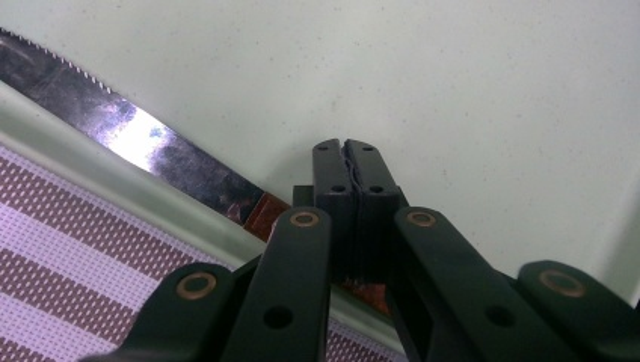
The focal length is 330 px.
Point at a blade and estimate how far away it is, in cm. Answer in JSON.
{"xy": [38, 73], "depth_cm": 9.5}
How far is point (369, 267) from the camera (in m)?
0.082
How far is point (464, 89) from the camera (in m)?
0.120
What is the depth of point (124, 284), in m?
0.102
